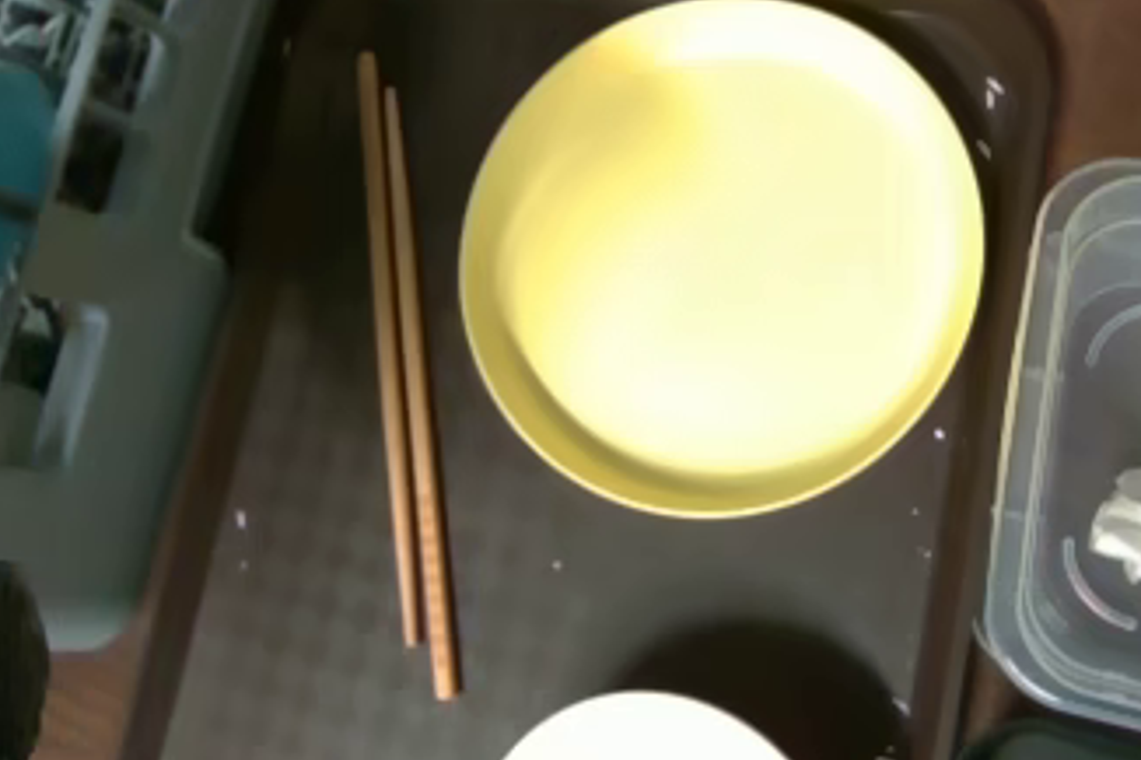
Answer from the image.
[INFO] the plate @ (x=719, y=253)_width: 7 inches.
[INFO] viewer distance to the black tray @ (x=789, y=618): 15 inches.
